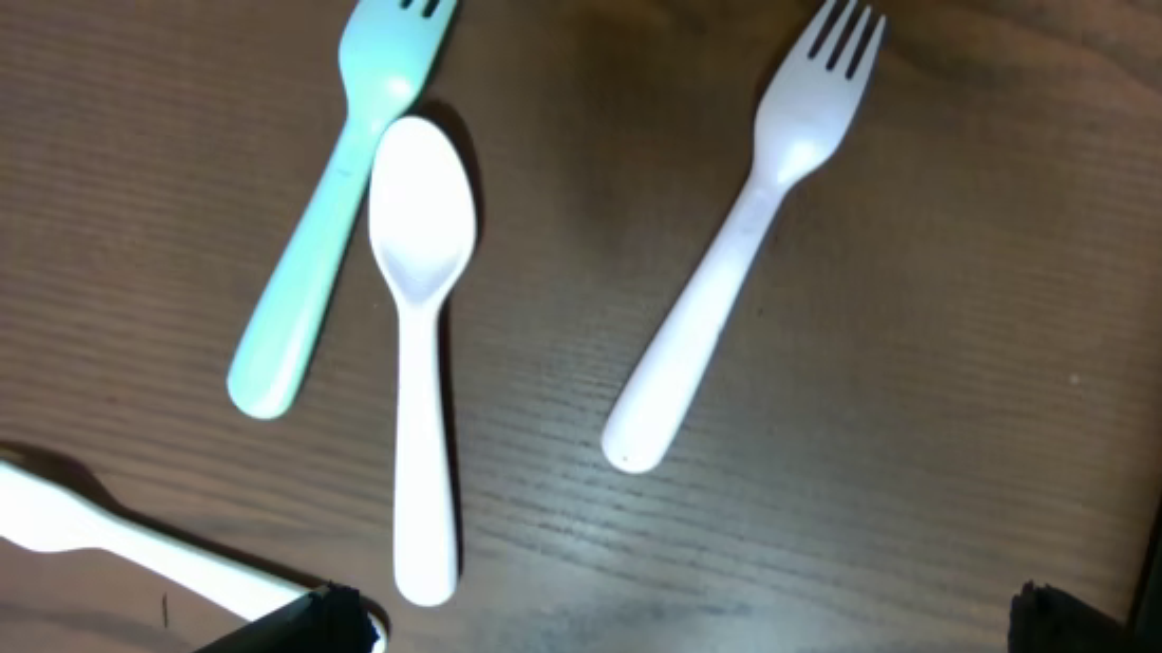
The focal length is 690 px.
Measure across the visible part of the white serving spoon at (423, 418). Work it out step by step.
Actual size ≈ 16.0 cm
Edge pixels: (423, 121), (423, 605)
Apparent size = 605 − 121 = 484 px
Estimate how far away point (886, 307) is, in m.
0.22
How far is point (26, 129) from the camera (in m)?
0.21
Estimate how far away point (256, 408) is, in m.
0.22
